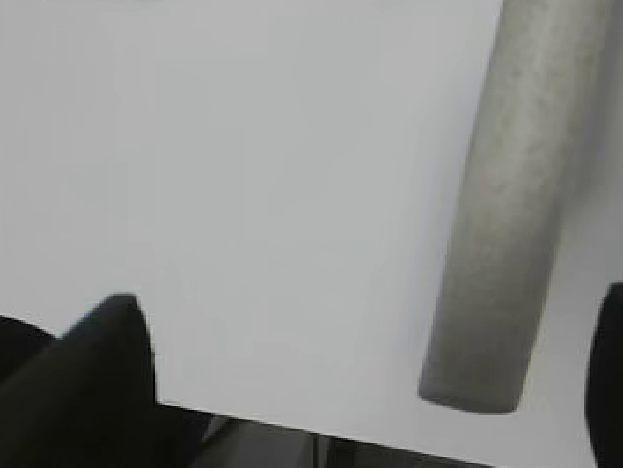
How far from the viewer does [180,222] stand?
1.012 feet

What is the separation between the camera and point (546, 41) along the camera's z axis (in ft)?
0.426

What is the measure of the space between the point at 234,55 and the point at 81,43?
1.99 inches

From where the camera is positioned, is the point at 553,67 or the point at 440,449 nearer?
the point at 553,67

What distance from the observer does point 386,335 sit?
0.314 metres

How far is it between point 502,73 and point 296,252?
0.178 meters

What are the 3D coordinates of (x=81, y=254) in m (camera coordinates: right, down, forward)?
(-0.081, 0.007, 0.318)

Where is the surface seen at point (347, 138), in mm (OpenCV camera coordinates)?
(12, -32, 288)

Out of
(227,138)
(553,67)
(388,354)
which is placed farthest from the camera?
(388,354)

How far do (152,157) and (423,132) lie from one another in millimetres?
93

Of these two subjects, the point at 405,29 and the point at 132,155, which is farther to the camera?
the point at 132,155

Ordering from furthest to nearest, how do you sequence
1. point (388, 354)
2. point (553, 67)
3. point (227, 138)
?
point (388, 354), point (227, 138), point (553, 67)

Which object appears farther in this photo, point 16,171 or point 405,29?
point 16,171

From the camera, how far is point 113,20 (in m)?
0.284

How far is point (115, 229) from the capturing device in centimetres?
31.3

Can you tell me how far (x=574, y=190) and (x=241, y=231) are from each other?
116 millimetres

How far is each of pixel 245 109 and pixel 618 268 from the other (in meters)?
0.139

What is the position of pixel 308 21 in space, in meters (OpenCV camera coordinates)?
(-0.001, -0.068, 0.275)

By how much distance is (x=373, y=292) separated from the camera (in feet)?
1.013

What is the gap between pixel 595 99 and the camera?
271mm

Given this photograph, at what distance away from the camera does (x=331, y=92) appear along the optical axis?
28.3 centimetres

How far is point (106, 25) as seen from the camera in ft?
0.936

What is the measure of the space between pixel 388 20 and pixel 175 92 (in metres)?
0.075
